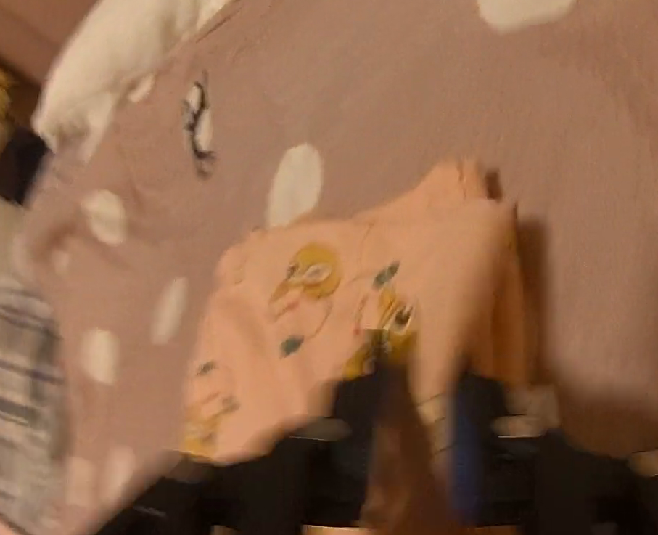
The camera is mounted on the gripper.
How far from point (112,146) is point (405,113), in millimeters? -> 418 mm.
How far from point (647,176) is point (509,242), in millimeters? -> 50 mm.
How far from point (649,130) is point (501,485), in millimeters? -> 121 mm.
